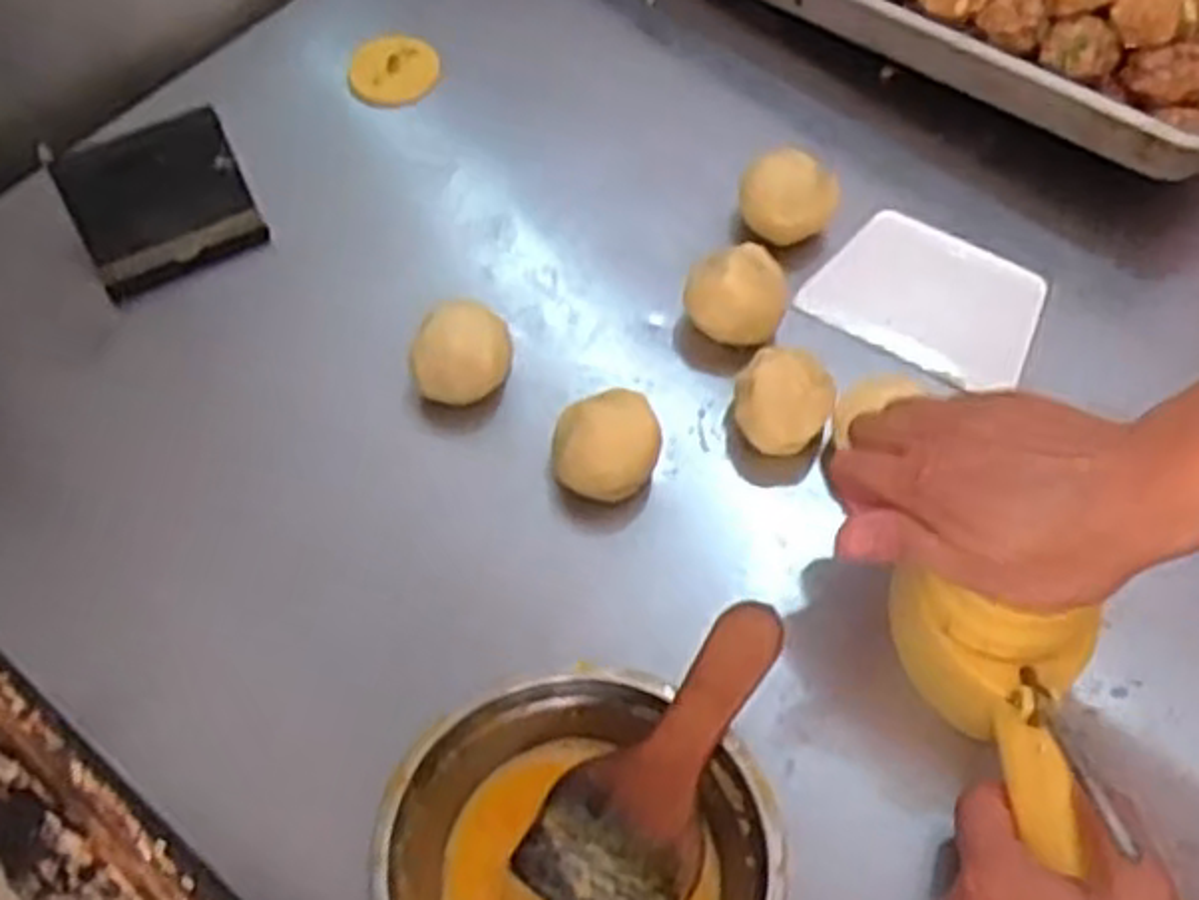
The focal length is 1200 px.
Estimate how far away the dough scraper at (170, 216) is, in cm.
71.2
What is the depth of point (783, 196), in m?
0.694
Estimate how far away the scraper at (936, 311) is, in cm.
70.7
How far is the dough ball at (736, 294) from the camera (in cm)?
68.1
